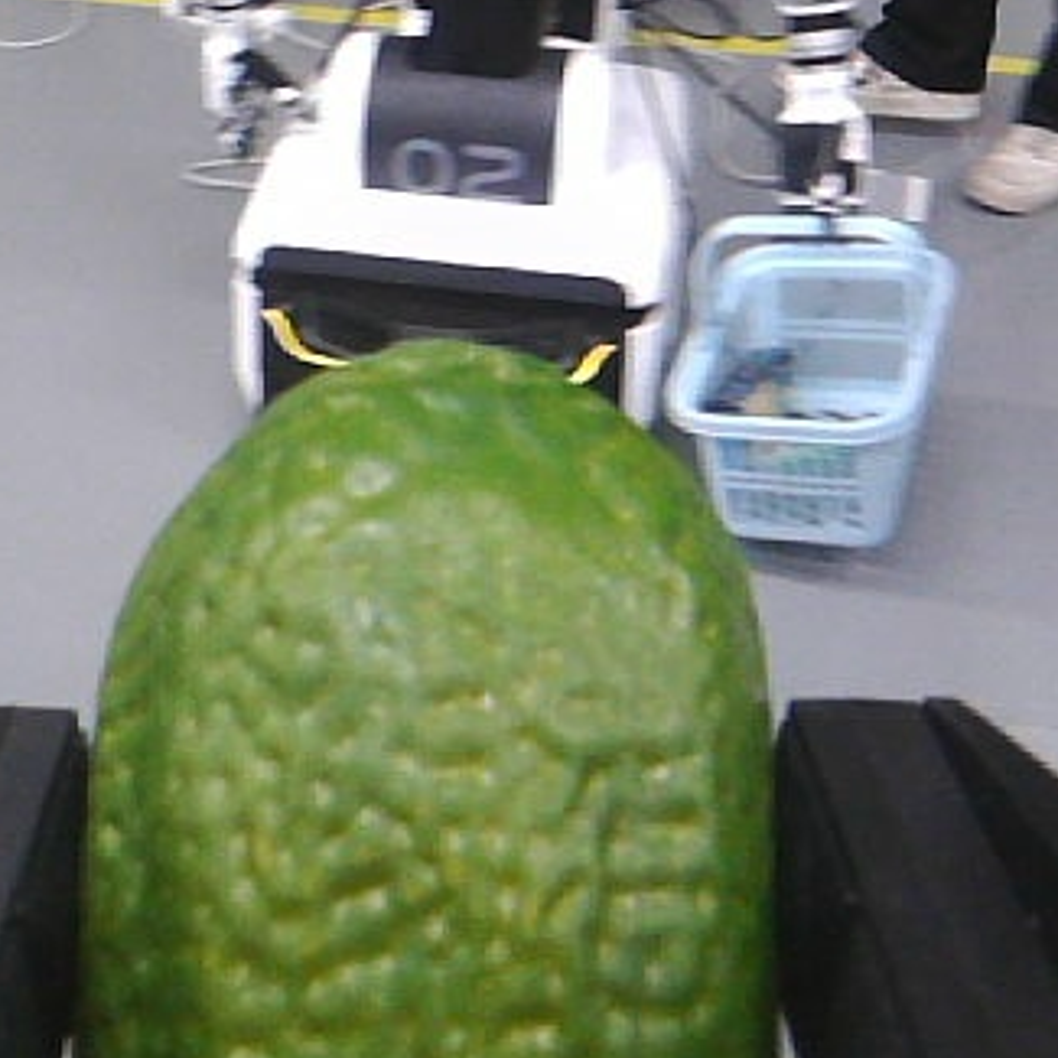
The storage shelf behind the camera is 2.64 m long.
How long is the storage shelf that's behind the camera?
2.64 m
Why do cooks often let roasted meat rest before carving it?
Resting helps the meat keep more of its juices when it's cut.
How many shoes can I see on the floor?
There are two shoes in view.
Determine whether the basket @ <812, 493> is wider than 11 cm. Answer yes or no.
yes
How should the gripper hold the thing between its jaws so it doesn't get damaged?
Hold it with gentle, even pressure on both sides so it isn't bruised or dropped.
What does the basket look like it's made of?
It appears to be made of molded plastic.
